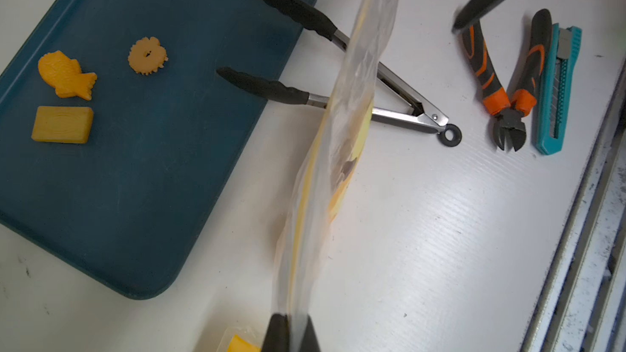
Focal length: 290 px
From the camera's view, the flower is located, with respect to the hand, on the left.
Horizontally, the gripper falls on this side of the rectangle in the photo: right
The vertical direction in the image that takes the gripper away from the flower is down.
